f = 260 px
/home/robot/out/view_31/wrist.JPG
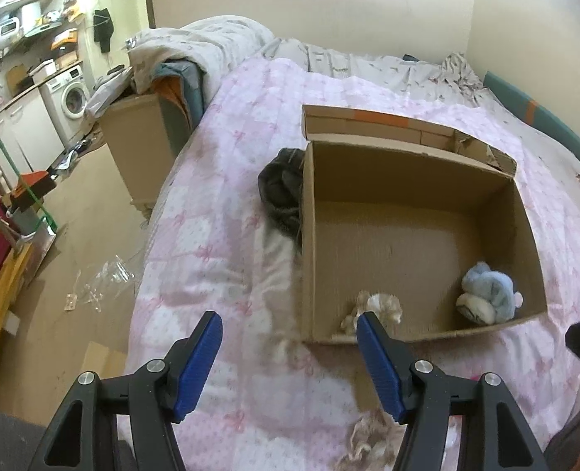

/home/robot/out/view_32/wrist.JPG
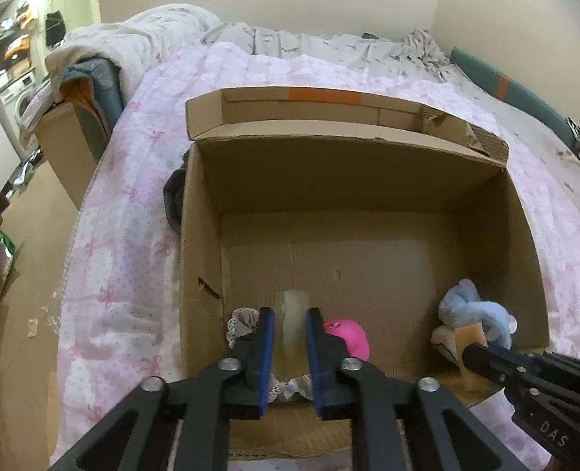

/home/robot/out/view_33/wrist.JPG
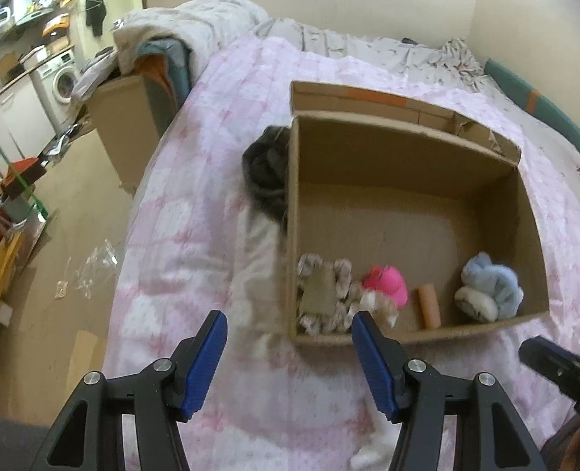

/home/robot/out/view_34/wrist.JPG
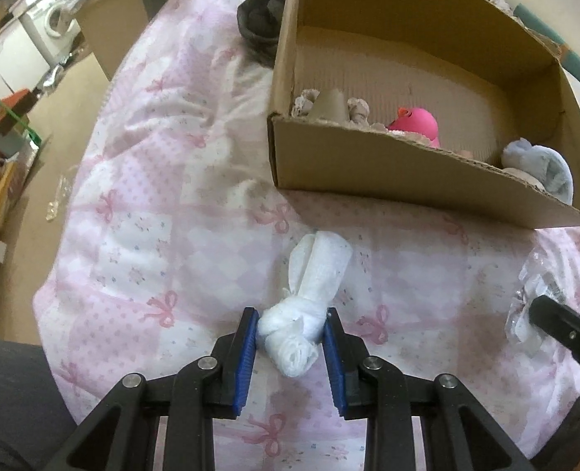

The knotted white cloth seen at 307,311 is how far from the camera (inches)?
About 4.4 in.

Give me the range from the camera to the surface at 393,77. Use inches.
About 7.4 in.

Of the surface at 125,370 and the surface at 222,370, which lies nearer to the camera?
The surface at 222,370.

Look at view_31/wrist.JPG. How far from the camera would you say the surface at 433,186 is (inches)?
About 11.2 in.

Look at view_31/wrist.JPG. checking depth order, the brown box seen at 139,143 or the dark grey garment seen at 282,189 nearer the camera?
The dark grey garment.

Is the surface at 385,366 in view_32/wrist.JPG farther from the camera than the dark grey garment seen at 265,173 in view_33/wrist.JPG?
No.

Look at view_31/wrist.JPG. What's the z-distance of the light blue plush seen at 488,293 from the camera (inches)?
About 8.7 in.

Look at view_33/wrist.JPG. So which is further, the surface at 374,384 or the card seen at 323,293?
The card seen at 323,293.

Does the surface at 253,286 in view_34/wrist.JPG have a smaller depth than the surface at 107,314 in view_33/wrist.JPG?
Yes.

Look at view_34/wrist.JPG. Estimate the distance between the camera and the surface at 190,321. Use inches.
About 5.3 in.

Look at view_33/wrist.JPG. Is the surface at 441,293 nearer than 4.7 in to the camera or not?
No.

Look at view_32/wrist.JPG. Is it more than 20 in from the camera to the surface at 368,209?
No.

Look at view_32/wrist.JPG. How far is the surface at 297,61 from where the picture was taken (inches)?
About 25.9 in.

